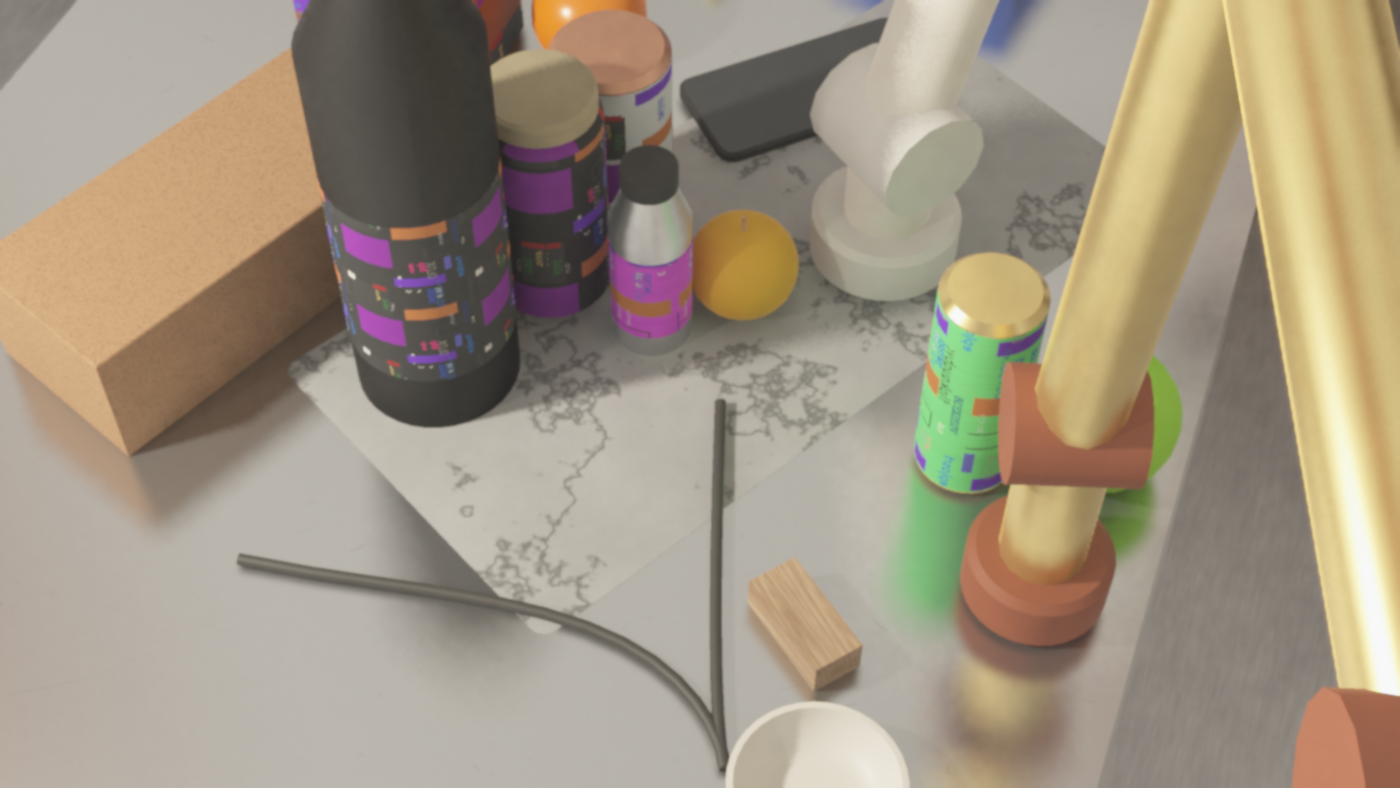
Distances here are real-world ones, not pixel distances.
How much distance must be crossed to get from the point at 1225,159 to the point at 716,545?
15.23 inches

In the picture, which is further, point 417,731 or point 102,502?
point 102,502

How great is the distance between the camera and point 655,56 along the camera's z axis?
1.05 metres

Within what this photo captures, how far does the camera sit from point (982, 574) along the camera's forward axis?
955 millimetres

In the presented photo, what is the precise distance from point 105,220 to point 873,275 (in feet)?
1.34

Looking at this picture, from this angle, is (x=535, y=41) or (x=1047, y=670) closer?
(x=1047, y=670)

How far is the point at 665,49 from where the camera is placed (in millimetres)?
1053

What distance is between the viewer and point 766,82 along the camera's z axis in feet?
3.94

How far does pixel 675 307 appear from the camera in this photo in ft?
3.46

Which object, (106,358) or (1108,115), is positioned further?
(1108,115)

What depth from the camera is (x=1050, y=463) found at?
86.4cm

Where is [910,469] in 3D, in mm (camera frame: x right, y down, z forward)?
(110, 39, 1034)

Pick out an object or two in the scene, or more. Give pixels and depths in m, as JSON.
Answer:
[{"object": "can", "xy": [972, 365], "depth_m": 0.940}]

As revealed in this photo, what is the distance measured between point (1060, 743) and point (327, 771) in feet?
1.13

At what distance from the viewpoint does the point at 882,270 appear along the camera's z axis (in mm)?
1080

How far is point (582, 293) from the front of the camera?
1.08 metres

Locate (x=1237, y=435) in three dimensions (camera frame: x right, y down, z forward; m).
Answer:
(0.573, 0.044, 2.114)

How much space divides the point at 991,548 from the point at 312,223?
0.39 metres
